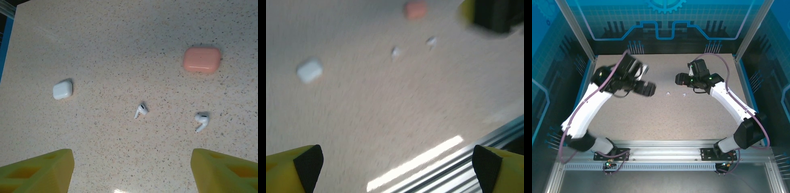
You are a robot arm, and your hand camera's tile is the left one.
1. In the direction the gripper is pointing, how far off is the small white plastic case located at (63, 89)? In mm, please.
The small white plastic case located at (63, 89) is 300 mm ahead.
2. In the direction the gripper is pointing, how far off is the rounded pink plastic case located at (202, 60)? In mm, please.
The rounded pink plastic case located at (202, 60) is 201 mm ahead.
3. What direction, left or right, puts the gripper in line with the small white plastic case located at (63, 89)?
I'd say left.
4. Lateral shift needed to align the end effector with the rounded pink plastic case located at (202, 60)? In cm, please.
My estimate is 12.1 cm to the right.
